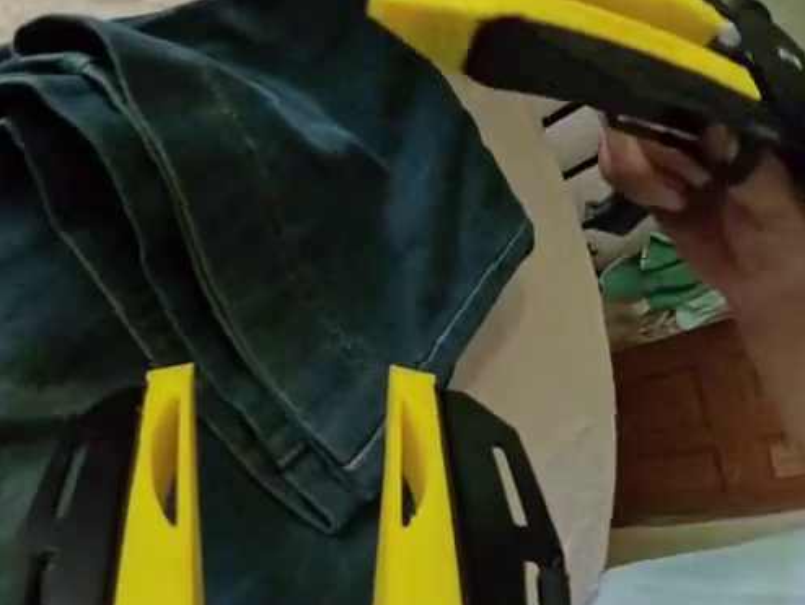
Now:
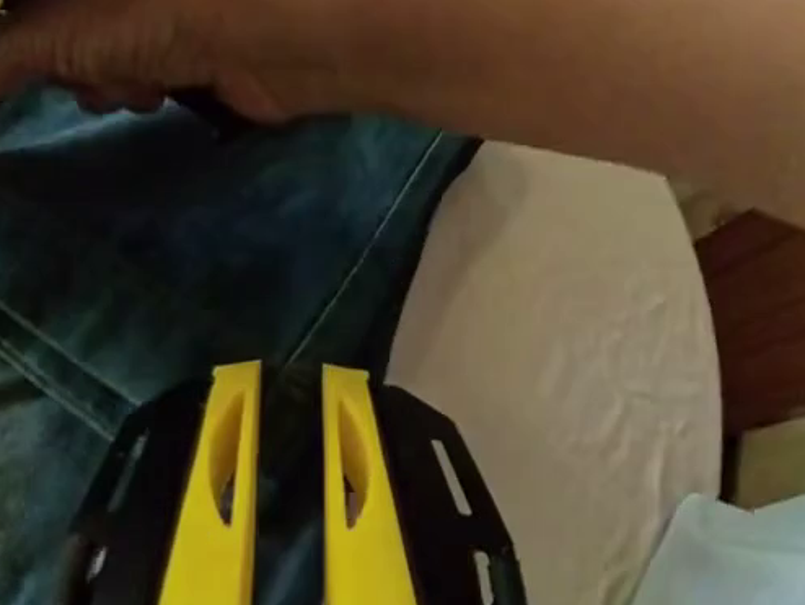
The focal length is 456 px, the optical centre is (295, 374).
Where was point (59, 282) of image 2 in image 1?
[178, 317]
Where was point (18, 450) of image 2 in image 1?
hidden
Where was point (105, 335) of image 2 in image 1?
[221, 387]
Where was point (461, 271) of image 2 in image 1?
[471, 381]
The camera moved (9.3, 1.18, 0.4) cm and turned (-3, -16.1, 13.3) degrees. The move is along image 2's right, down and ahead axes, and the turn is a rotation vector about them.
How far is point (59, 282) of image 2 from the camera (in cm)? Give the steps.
Same point in image 1: (178, 317)
Lens distortion: too large to triangulate
Estimated depth ≈ 16.6 cm
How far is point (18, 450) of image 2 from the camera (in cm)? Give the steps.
Same point in image 1: hidden, so can't triangulate
Estimated depth ≈ 15.0 cm
